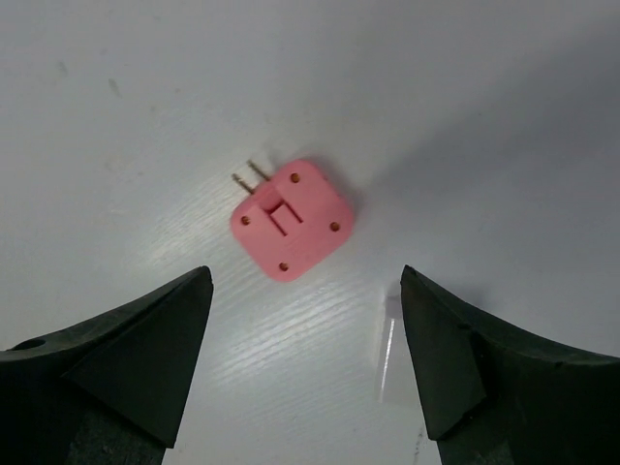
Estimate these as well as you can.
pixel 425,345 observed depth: 11.3 centimeters
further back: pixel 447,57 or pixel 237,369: Pixel 237,369
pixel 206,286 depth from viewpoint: 14.5 centimeters
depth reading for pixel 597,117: 19.9 centimeters
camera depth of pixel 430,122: 21.3 centimeters
